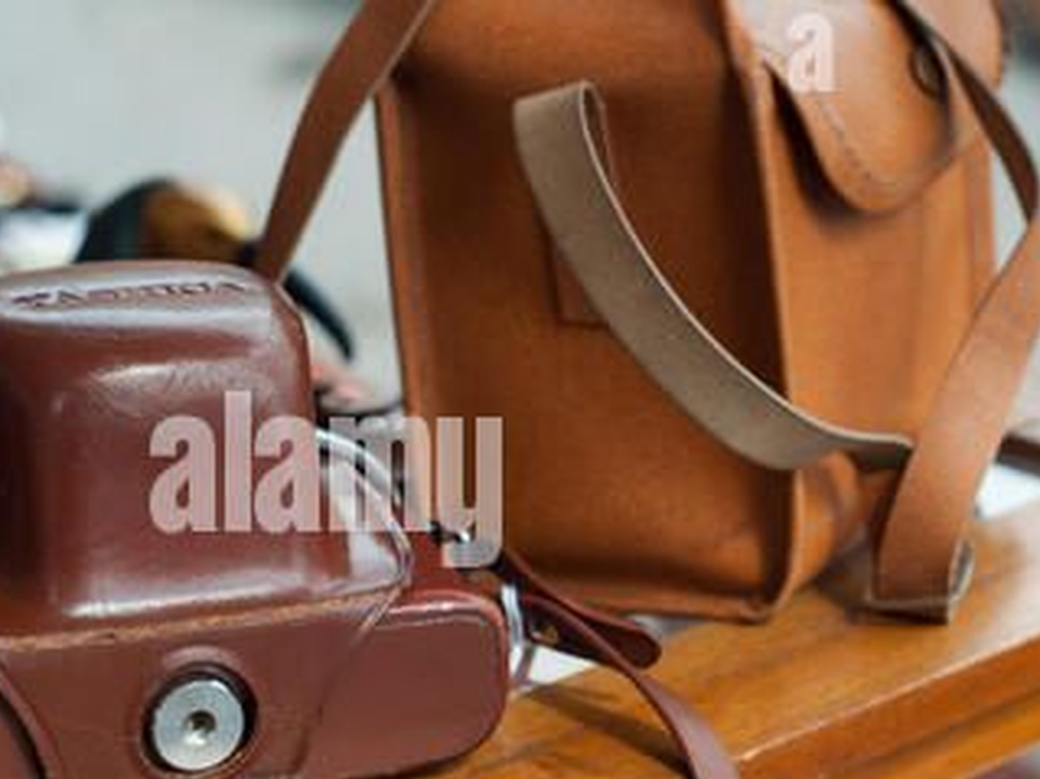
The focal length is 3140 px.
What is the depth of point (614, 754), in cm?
64.7
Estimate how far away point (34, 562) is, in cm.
58.7
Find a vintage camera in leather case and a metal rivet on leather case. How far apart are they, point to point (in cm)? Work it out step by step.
Vintage camera in leather case: pixel (76, 591), depth ≈ 58.7 cm
Metal rivet on leather case: pixel (197, 725), depth ≈ 59.8 cm
Difference across the image ≈ 3.4 cm
Depth difference = 59.8 - 58.7 = 1.1 cm
Distance = sqrt(difference across the image^2 + depth difference^2) = sqrt(3.4^2 + 1.1^2) = 3.6 cm
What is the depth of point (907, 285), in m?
0.728
